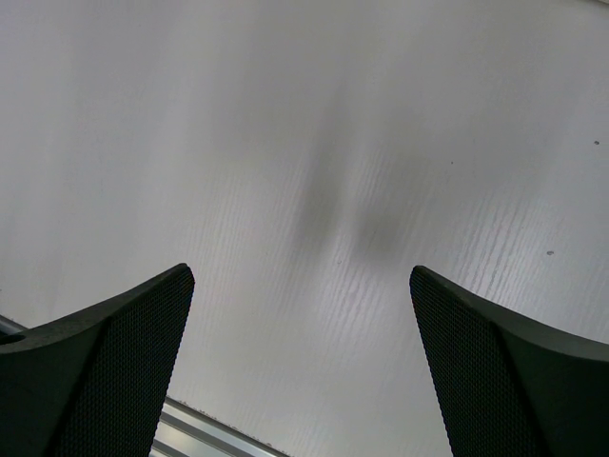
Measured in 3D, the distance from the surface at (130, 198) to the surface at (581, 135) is 12.9 inches.
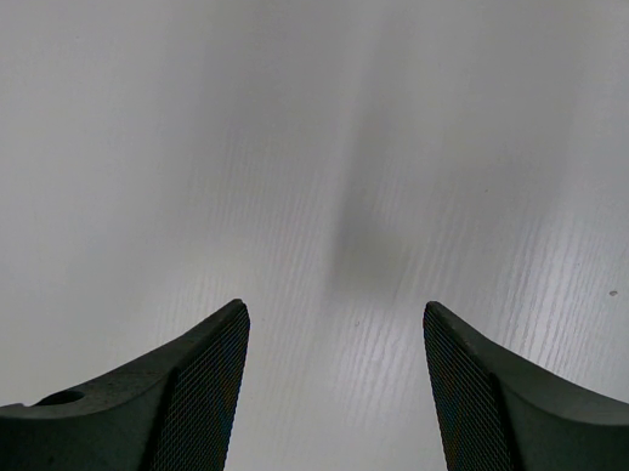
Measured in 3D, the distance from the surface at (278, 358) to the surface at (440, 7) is 8.4 inches.
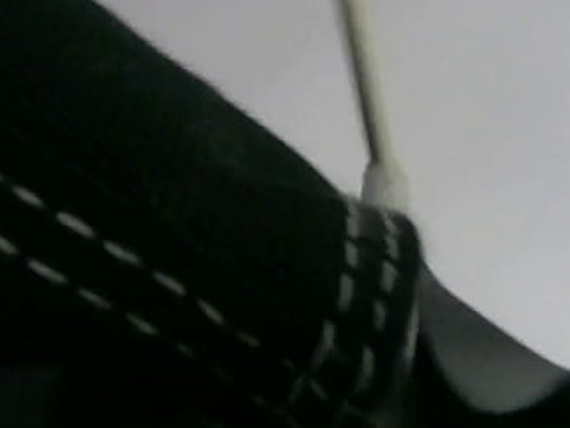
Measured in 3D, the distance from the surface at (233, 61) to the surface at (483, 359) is 12.6 inches.
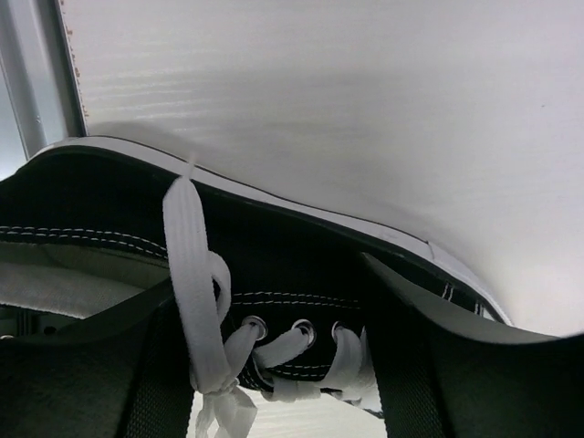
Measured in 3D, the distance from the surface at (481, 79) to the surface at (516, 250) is 3.7 inches.
